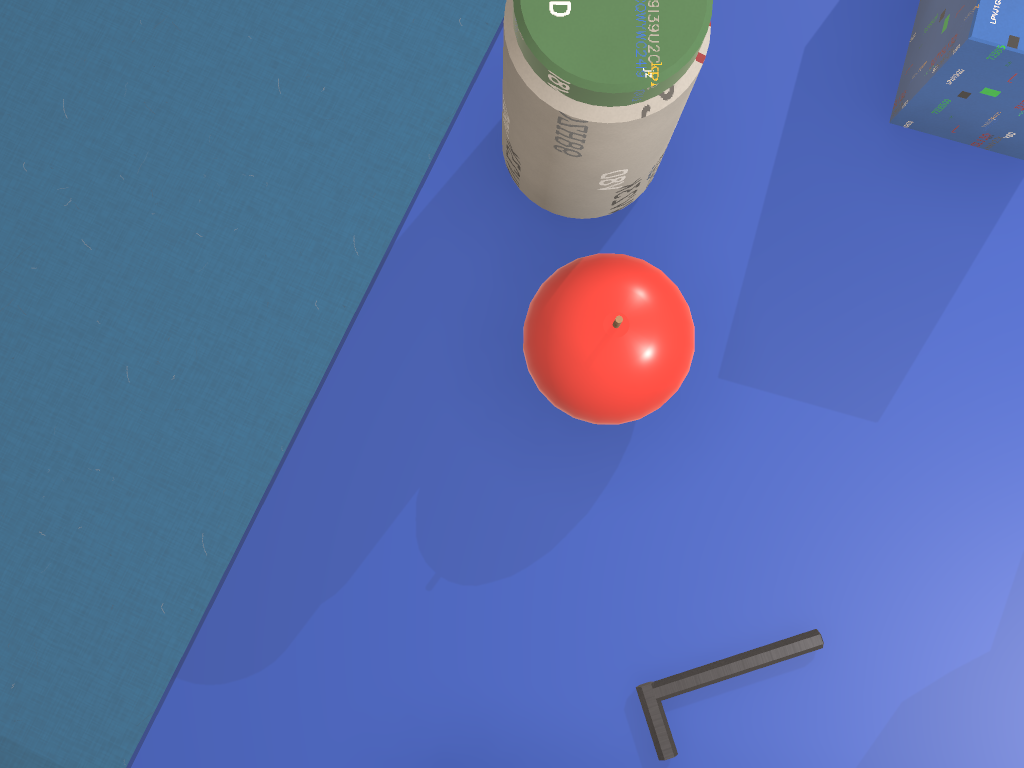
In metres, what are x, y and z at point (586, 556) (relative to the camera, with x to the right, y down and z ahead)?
(0.029, 0.067, 0.464)

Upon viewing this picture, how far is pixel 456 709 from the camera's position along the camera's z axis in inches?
17.93

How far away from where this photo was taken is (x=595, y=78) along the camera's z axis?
1.141 feet

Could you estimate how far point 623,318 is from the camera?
416mm

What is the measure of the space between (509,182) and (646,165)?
0.239 feet

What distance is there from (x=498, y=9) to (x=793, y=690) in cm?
102.7

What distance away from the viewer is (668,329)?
0.421 m

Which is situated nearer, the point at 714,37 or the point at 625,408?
the point at 625,408

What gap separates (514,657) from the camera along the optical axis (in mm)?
458

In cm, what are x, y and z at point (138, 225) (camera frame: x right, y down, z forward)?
(-40.2, -17.1, 129.0)

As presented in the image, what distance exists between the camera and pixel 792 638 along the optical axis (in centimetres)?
45.6

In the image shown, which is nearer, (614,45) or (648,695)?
(614,45)

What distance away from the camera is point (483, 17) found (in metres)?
1.326

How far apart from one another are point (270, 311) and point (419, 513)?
854 millimetres

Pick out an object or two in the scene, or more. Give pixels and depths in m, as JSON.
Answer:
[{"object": "hex key", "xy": [713, 676], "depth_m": 0.452}]

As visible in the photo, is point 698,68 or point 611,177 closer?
point 698,68

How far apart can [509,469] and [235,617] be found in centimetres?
11.9

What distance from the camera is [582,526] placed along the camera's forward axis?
1.526ft
